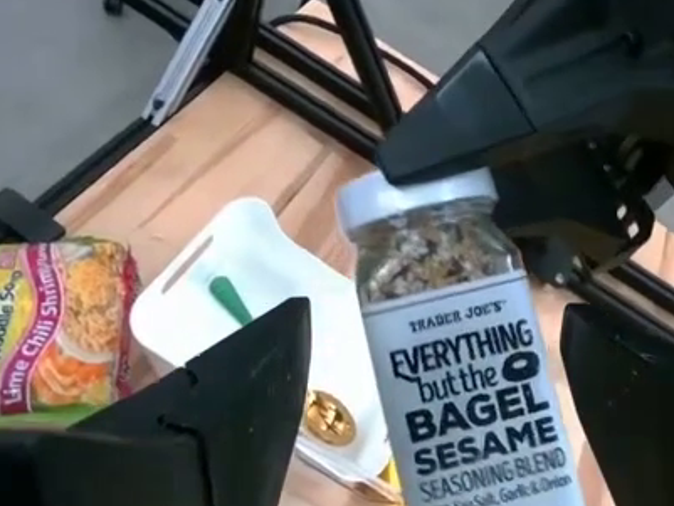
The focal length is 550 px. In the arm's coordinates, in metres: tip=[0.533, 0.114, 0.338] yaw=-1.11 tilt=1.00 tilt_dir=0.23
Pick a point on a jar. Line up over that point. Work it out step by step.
Jar: pixel (464, 365)
Spot straight below the gripper: (400, 362)
Offset right in the picture ≈ 0.014 m
Offset up in the picture ≈ 0.000 m
Picture right, in the arm's axes = (cos(yaw), sin(yaw)) = (cos(-1.11), sin(-1.11)) = (0.445, -0.896)
Picture up, in the arm's axes = (-sin(yaw), cos(yaw)) = (0.896, 0.445)
Move = offset right × picture right + offset up × picture up = 0.014 × (0.445, -0.896) + 0.000 × (0.896, 0.445) = (0.006, -0.013) m
New position = tip + move = (0.533, 0.114) + (0.006, -0.013) = (0.539, 0.101) m
Distance to move = √(0.006² + (-0.013)²) = 0.014 m
Lined up before moving (within 0.02 m)? 0.014 < 0.02, so yes
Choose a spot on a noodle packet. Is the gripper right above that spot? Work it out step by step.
Noodle packet: pixel (36, 330)
Spot straight below the gripper: (400, 362)
Offset right in the picture ≈ -0.150 m
Offset up in the picture ≈ 0.101 m
Picture right, in the arm's axes = (cos(yaw), sin(yaw)) = (cos(-1.11), sin(-1.11)) = (0.445, -0.896)
Picture up, in the arm's axes = (-sin(yaw), cos(yaw)) = (0.896, 0.445)
Move = offset right × picture right + offset up × picture up = -0.150 × (0.445, -0.896) + 0.101 × (0.896, 0.445) = (0.024, 0.179) m
New position = tip + move = (0.533, 0.114) + (0.024, 0.179) = (0.557, 0.293) m
Distance to move = √(0.024² + 0.179²) = 0.181 m
Lined up (within 0.02 m)? 0.181 ≥ 0.02, so no
